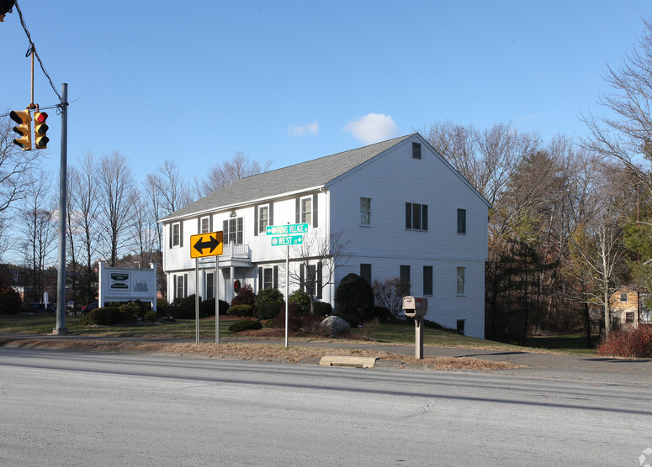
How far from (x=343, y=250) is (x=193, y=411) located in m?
25.2

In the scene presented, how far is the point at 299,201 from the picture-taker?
35.6m

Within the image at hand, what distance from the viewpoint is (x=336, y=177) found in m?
33.5

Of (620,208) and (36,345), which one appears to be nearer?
(36,345)

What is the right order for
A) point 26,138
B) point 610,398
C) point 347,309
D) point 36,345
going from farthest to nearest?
point 347,309, point 36,345, point 26,138, point 610,398

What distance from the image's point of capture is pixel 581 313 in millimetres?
50936

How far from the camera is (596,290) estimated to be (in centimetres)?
4370

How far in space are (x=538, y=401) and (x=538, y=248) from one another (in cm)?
4975

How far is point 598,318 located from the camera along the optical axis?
56228 millimetres

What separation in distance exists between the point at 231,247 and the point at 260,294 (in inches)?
198

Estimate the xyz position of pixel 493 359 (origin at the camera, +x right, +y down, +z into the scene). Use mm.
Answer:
(3956, 2992, 15769)

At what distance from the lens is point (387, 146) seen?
3633 cm

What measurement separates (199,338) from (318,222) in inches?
508

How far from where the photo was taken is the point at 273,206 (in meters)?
37.5

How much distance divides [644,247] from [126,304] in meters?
24.3

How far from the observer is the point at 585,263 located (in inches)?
1740

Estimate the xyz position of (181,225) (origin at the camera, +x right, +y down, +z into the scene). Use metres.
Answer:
(-10.18, -0.56, 46.85)

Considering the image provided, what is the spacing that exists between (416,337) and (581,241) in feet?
110

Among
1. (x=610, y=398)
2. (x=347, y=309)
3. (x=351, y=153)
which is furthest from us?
(x=351, y=153)

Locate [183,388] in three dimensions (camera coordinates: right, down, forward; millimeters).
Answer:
(-2293, 2503, 10755)

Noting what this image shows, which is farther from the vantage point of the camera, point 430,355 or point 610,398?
point 430,355

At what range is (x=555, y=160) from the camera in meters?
57.7

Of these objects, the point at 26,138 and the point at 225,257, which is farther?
the point at 225,257
